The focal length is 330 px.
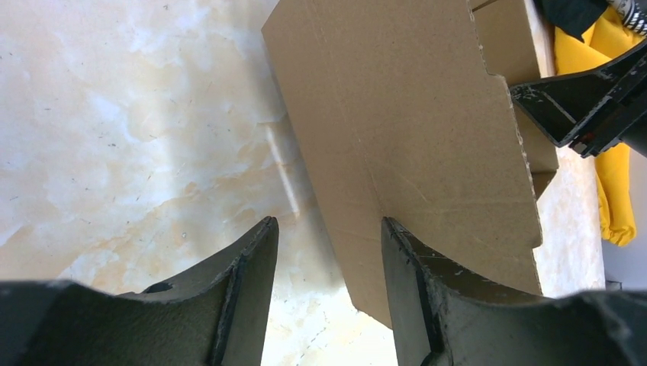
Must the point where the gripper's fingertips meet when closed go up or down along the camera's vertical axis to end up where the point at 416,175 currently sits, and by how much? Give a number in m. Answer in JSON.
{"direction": "up", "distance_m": 0.022}

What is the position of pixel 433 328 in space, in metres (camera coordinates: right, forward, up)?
(0.024, 0.076, -0.034)

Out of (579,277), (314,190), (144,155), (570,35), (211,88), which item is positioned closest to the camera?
(144,155)

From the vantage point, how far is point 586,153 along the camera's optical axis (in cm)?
26.9

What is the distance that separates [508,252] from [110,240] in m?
0.175

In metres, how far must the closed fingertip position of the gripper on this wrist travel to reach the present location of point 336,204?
0.050

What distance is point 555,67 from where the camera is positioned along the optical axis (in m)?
0.500

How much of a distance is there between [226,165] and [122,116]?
58mm

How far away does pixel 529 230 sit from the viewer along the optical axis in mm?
111

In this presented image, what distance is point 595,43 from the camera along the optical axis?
525mm

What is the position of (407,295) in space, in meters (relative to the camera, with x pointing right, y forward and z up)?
(0.024, 0.099, -0.034)

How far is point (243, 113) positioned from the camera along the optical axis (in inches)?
7.88

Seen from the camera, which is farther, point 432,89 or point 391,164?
point 391,164

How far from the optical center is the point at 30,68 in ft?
0.468

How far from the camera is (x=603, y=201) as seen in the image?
23.95 inches

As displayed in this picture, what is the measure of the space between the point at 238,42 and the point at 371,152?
0.373ft

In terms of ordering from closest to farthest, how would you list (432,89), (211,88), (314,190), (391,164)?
(432,89), (391,164), (211,88), (314,190)

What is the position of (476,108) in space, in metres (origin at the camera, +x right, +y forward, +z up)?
(0.049, 0.110, 0.025)

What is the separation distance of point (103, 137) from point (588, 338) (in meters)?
0.187

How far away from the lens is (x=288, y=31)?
0.173 metres

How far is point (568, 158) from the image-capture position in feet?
1.703

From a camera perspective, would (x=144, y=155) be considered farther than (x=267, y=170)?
No

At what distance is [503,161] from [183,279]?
0.103 meters

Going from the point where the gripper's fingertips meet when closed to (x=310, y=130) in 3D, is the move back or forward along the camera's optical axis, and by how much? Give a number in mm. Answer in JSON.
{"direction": "forward", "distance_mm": 42}

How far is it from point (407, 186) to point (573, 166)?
53.5 centimetres

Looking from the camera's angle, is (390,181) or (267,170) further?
(267,170)

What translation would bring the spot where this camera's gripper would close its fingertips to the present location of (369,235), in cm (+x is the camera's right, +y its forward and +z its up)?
(2.2, 3.1, -1.0)
